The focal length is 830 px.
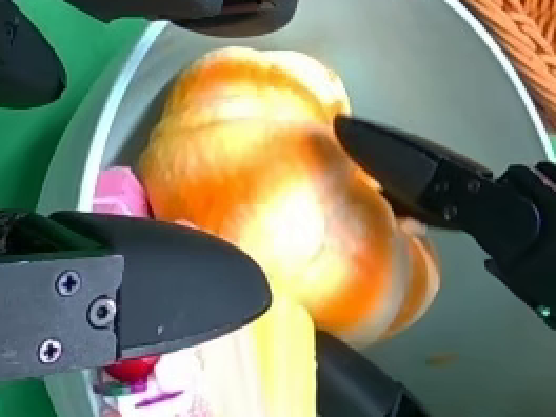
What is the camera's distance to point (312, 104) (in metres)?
0.264

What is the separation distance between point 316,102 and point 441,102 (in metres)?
0.068

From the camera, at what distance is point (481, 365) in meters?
0.321

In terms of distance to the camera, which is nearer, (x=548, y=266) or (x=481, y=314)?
(x=548, y=266)

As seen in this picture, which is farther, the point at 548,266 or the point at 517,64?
the point at 517,64

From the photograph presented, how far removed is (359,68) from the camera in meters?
0.311

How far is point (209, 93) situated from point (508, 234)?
0.092 metres

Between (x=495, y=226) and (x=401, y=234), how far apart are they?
39 millimetres

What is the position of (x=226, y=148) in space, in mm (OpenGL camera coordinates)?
(-15, 17, -240)

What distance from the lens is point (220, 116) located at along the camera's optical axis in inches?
9.64

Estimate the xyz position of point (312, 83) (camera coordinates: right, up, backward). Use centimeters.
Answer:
(1.0, 4.0, -26.8)

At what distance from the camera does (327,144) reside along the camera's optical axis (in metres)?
0.259

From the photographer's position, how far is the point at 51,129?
0.939 feet

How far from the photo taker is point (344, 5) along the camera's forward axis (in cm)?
28.5

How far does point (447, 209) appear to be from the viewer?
0.242 meters

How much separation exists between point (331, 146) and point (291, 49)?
0.181 ft

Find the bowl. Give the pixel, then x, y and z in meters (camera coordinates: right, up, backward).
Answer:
(102, 106), at (-0.048, 0.028, -0.223)
